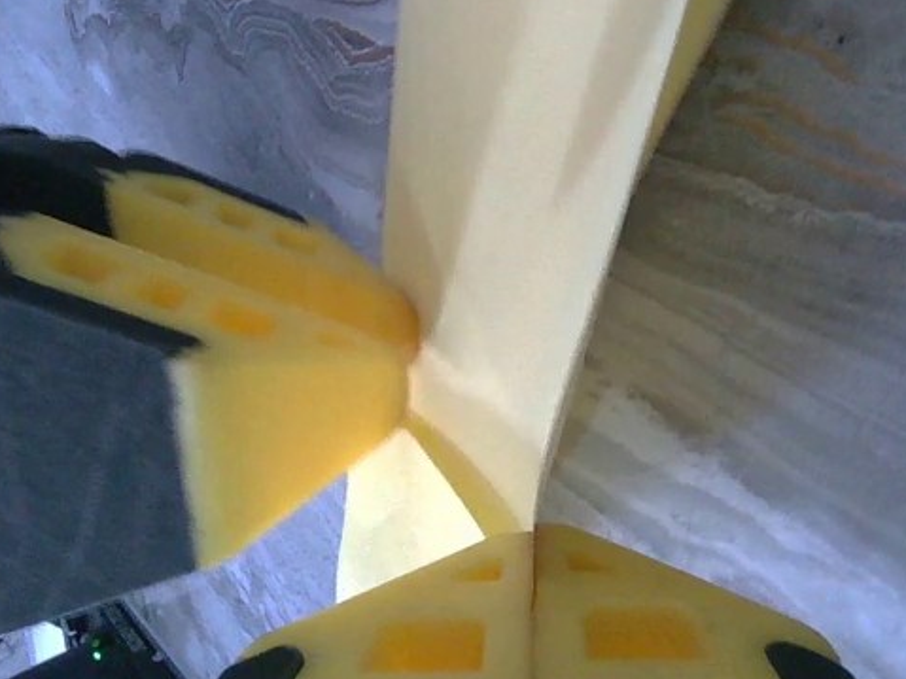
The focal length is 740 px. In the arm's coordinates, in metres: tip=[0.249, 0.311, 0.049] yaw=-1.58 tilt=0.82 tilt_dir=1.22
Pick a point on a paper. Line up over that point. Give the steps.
Paper: pixel (555, 29)
Spot straight below the gripper: (679, 483)
Gap right in the image ≈ -0.020 m
Gap up in the image ≈ 0.069 m
Image right, in the arm's axes = (cos(yaw), sin(yaw)) = (cos(-1.58), sin(-1.58)) = (-0.009, -1.000)
Image up, in the arm's axes = (-sin(yaw), cos(yaw)) = (1.000, -0.009)
Move = gap right × image right + gap up × image up = -0.020 × (-0.009, -1.000) + 0.069 × (1.000, -0.009) = (0.069, 0.019) m
Target = tip + move = (0.249, 0.311) + (0.069, 0.019) = (0.318, 0.330) m
Length of the move = √(0.069² + 0.019²) = 0.072 m
Lined up to begin with (within 0.02 m)? 0.072 ≥ 0.02, so no
